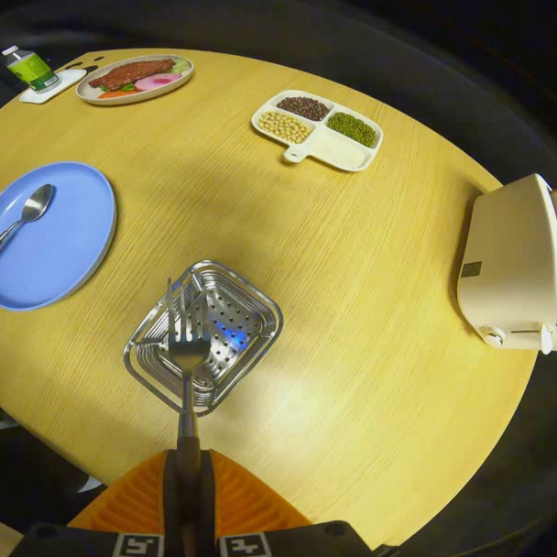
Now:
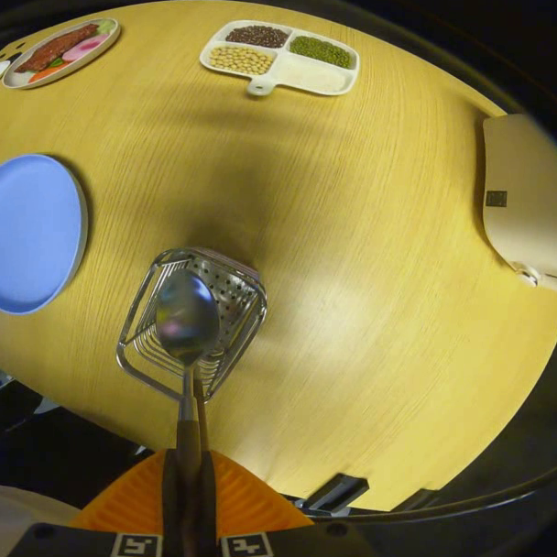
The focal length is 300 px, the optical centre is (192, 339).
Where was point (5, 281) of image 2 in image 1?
[6, 277]
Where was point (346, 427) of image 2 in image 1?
[315, 478]
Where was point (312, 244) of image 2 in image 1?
[309, 298]
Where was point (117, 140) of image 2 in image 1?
[160, 177]
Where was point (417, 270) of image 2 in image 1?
[396, 332]
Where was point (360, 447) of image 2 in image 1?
[330, 499]
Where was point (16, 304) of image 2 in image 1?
[11, 301]
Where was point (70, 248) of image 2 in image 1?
[91, 258]
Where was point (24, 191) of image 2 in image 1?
[58, 199]
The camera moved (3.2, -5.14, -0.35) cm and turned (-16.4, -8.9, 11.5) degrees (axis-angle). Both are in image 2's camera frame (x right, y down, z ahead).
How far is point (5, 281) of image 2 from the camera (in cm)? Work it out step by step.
In image 1: (6, 277)
Lens distortion: too large to triangulate
Depth by eye: about 33.1 cm
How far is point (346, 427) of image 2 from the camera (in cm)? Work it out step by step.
In image 1: (315, 478)
Lens distortion: too large to triangulate
Depth by eye: about 28.6 cm
